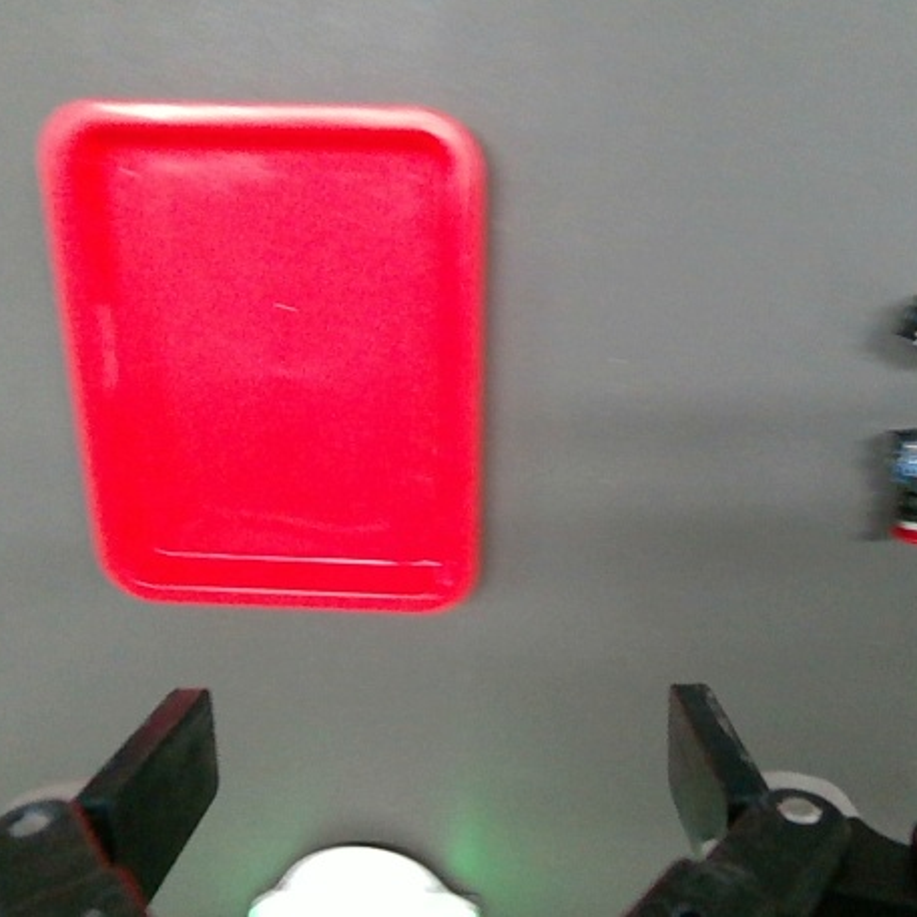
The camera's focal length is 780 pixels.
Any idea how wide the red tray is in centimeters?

27.0 centimeters.

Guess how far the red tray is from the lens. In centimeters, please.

51.0 centimeters.

